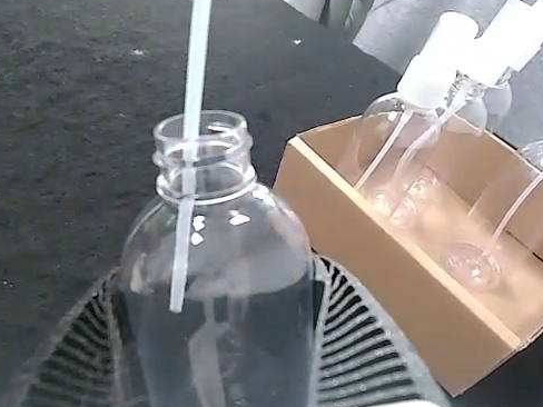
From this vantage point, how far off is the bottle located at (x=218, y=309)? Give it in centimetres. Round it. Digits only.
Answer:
11
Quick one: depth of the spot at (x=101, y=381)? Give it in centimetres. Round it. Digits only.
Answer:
10
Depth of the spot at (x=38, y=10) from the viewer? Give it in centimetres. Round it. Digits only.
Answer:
40
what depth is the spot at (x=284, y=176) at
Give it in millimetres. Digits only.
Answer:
302
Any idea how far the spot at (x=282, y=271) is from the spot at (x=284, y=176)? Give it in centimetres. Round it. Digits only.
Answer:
19
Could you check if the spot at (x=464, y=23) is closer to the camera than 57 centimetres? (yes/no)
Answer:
Yes
